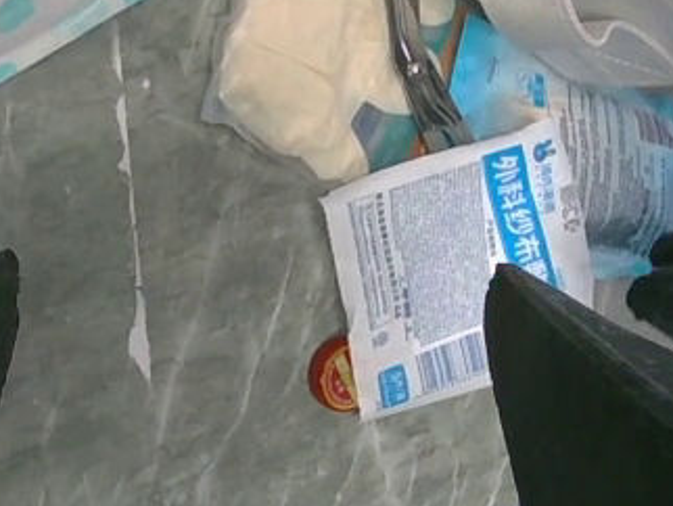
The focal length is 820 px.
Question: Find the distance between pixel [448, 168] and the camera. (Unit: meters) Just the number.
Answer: 0.286

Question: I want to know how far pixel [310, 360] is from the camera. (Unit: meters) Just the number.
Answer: 0.291

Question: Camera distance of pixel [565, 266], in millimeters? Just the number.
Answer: 324

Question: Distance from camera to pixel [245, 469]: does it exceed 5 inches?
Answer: yes

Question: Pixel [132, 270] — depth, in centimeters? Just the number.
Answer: 24.5

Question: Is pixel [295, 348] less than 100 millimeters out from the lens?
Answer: no

